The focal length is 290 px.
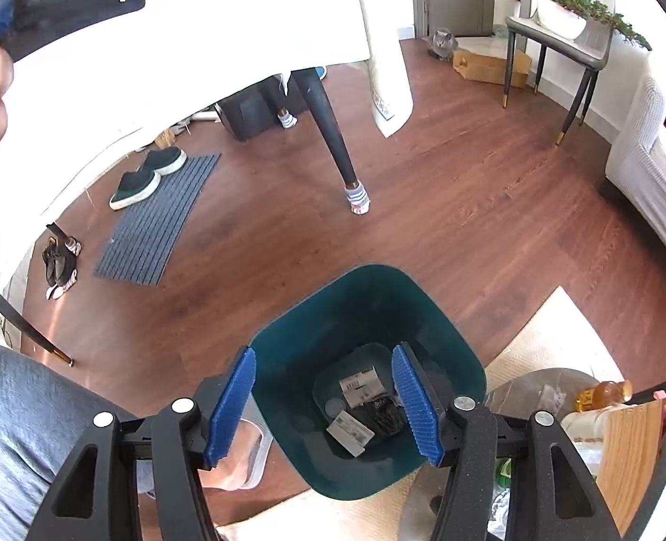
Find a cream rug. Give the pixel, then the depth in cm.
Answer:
(554, 337), 50.4 cm

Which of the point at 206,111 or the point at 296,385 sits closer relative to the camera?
the point at 296,385

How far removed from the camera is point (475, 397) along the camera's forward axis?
259mm

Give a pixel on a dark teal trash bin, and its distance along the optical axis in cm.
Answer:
[446,327], 30.0 cm

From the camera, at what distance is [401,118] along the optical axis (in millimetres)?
414

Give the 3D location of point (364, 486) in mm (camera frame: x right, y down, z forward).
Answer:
(36, 229, 241)

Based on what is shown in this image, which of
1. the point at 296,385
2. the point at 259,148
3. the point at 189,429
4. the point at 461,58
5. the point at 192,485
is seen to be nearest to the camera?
the point at 192,485

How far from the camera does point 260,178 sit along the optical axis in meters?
0.872

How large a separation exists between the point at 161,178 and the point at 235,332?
798 mm

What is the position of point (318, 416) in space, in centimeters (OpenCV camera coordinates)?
(-2.5, 27.3, 49.2)

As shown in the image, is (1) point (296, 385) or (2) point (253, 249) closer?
(1) point (296, 385)

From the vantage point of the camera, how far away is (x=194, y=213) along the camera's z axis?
84.4cm

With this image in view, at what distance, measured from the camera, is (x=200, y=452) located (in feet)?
0.192

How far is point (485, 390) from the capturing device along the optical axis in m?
0.247

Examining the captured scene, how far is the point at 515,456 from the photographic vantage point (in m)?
0.060

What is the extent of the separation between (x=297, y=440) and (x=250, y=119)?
3.374ft

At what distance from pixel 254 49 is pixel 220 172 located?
2.345 ft

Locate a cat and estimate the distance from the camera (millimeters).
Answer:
(443, 44), 1120 millimeters

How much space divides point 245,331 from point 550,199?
0.952m

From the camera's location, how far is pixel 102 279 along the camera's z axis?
0.781 m
